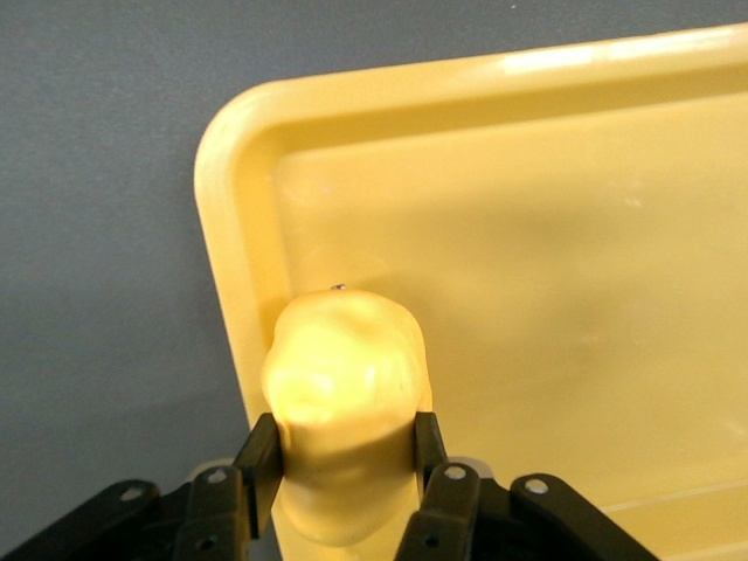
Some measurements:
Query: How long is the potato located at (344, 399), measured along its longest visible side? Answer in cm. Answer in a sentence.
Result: In real life, the potato located at (344, 399) is about 8.8 cm long.
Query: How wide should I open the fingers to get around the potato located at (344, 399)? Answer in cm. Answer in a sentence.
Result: A gripper closing on the potato located at (344, 399) needs an opening of about 4.9 cm.
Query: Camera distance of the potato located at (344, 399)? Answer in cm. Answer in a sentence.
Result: The potato located at (344, 399) lies at roughly 14.5 cm from the camera.
